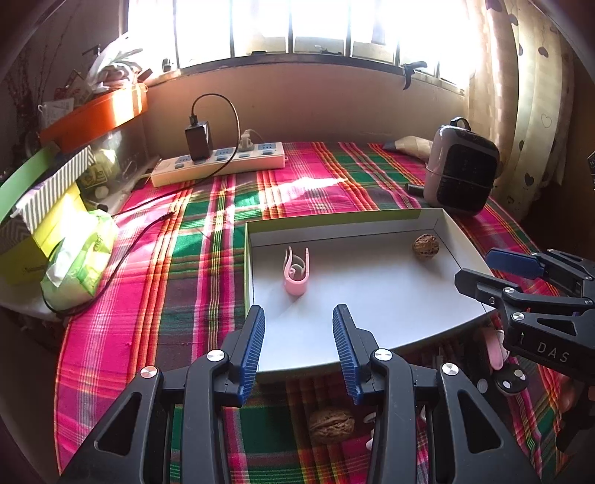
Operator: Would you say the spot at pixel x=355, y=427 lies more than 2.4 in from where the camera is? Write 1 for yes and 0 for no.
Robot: 1
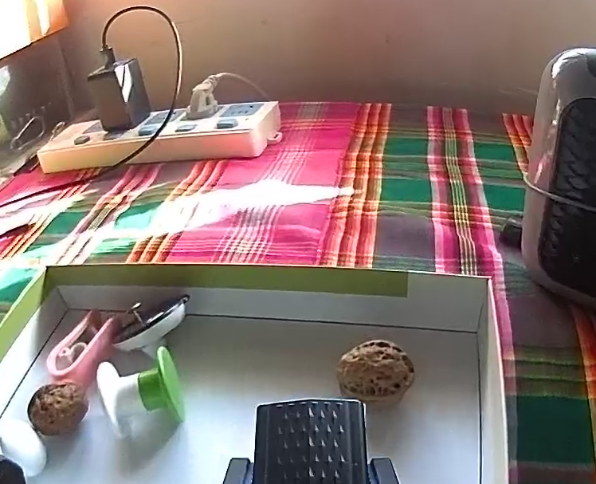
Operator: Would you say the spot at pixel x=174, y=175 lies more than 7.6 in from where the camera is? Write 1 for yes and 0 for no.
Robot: 1
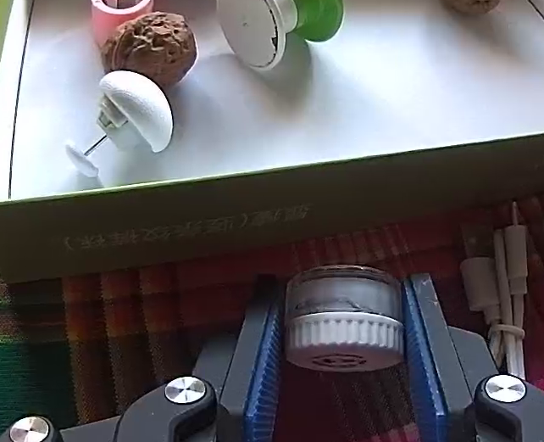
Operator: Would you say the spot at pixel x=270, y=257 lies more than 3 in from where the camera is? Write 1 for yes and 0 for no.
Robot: 1
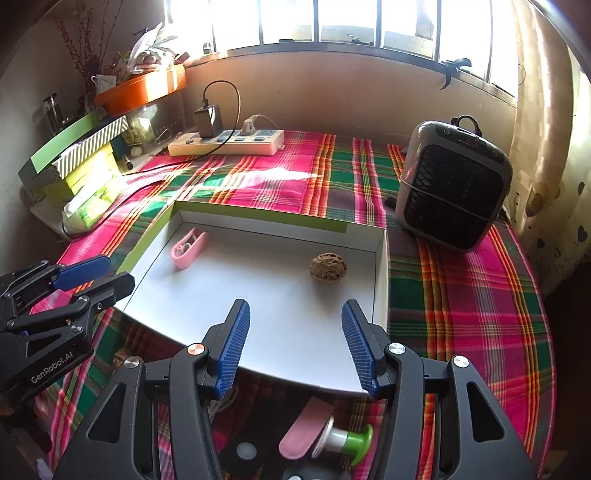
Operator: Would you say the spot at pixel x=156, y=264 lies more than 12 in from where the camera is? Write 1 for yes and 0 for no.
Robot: 0
